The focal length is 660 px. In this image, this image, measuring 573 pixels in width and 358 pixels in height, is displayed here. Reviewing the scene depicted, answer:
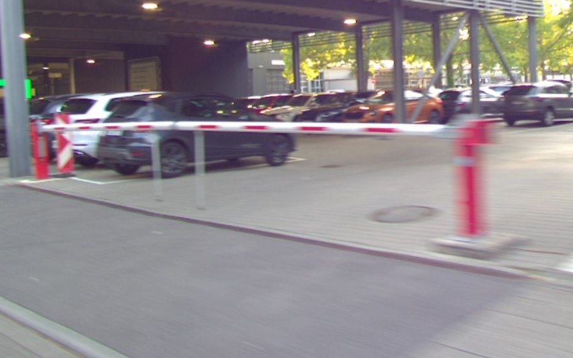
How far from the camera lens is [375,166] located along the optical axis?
12920 millimetres

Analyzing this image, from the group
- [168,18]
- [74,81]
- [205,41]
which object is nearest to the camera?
[168,18]

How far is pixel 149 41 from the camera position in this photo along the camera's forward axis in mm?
38360

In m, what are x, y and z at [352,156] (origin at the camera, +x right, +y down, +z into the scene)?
(1.58, -0.52, 15.63)

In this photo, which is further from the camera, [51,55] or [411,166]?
[51,55]

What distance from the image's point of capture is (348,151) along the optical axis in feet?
54.8

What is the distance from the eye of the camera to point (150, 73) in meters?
40.4

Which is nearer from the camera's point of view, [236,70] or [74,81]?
[236,70]

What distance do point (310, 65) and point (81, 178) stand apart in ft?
173

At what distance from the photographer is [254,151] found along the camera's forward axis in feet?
44.7

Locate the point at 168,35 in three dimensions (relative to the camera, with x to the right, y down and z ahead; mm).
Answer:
(-5749, -6945, 33194)

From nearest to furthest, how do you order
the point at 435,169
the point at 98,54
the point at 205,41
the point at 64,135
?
the point at 435,169
the point at 64,135
the point at 205,41
the point at 98,54

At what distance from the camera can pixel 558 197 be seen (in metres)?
7.28

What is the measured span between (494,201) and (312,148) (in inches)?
422

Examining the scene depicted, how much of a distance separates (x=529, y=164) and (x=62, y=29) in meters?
24.5

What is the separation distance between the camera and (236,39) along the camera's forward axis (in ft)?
117

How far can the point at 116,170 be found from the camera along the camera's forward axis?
525 inches

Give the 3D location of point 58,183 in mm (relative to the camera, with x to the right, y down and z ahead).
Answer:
(-4109, 28, 12879)

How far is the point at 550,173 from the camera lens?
8885 millimetres

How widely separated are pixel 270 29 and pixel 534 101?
1770 centimetres

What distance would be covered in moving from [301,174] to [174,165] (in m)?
2.31

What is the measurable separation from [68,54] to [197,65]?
1112 cm

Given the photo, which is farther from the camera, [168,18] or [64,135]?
[168,18]
